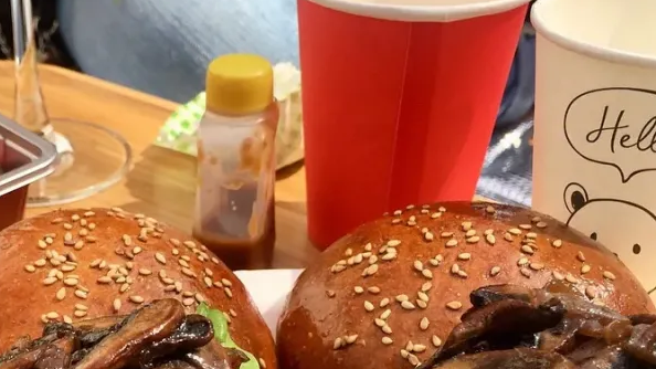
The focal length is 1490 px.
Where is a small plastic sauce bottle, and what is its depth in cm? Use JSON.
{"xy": [239, 162], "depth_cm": 49.7}
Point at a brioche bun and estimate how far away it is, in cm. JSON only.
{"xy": [425, 292], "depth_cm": 41.1}
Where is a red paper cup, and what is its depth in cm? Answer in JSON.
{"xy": [402, 72], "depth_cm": 45.7}
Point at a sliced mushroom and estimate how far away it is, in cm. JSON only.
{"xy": [97, 360], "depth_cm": 30.8}
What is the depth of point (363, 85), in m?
0.467
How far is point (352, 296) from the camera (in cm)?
41.7
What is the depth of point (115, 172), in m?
0.586
